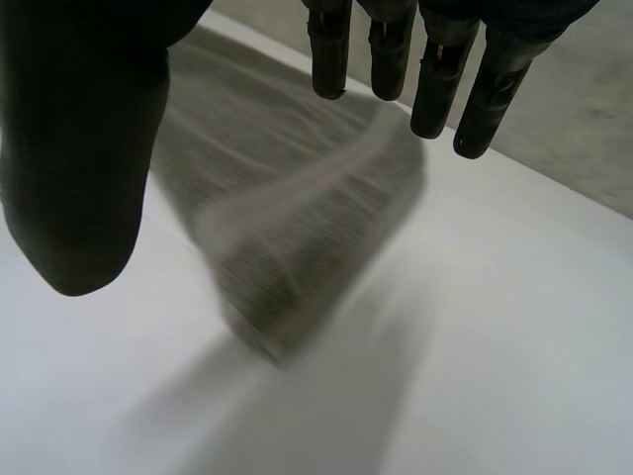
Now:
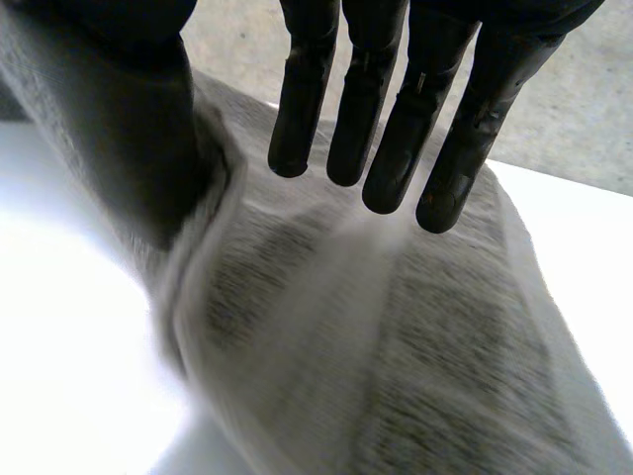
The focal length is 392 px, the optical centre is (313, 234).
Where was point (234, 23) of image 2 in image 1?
out of view
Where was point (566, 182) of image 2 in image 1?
[502, 158]
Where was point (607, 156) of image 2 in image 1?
[540, 142]
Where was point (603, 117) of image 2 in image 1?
[544, 108]
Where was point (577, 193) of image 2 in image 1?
[499, 170]
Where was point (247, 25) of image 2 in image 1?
out of view
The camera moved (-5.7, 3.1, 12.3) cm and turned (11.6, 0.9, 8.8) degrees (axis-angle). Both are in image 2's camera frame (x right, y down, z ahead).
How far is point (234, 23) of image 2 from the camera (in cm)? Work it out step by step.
In image 1: out of view, so can't triangulate
Estimated depth ~ 67.1 cm
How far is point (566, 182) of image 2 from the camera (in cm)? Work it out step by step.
In image 1: (502, 158)
Lens distortion: small
With the camera's turn undone = (502, 158) rotated by (-11.6, -0.9, -8.8) degrees = (482, 212)
Parallax in x = 482 - 566 = -84 px
Pixels from centre = 482 - 313 = 169 px
Depth = (focal length * move right - pixels from centre * move ahead) / parallax = (392 * (-5.7) - 169 * 12.3) / (-84) = (-2234.4 - 2078.7) / (-84) = -4313.1 / (-84) = 51.3 cm
